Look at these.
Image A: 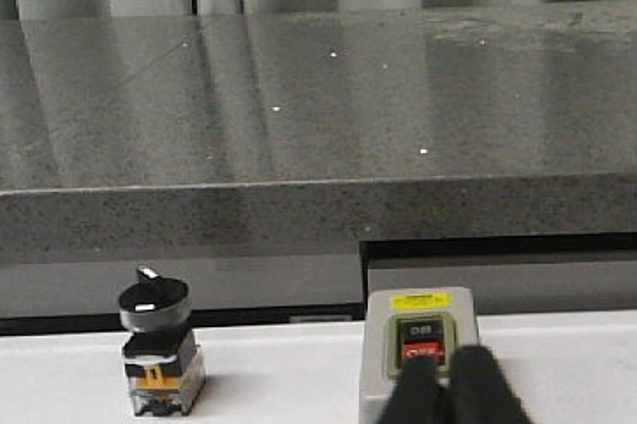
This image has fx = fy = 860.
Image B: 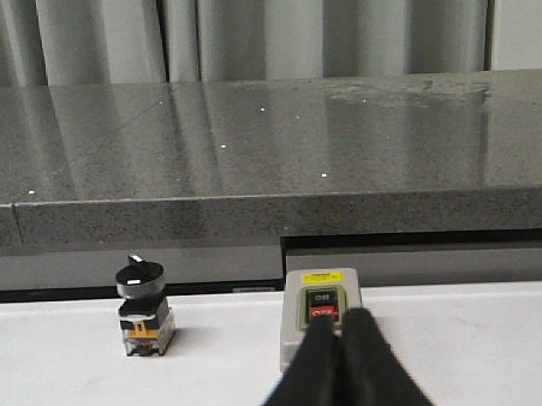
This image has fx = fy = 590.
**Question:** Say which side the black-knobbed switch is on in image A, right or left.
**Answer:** left

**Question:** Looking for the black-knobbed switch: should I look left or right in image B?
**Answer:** left

